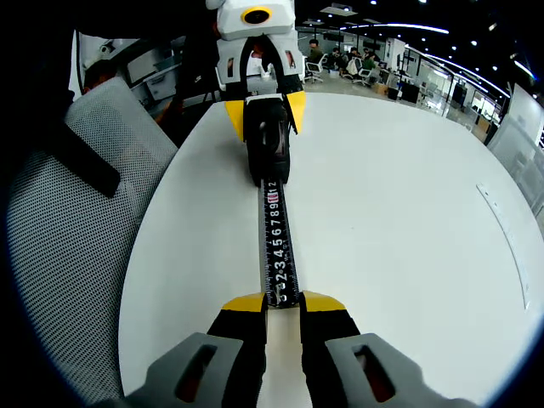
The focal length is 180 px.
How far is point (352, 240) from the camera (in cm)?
15.4
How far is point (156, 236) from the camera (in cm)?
16.5
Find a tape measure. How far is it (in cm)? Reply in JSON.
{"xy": [280, 272], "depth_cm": 12.8}
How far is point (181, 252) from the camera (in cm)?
15.3
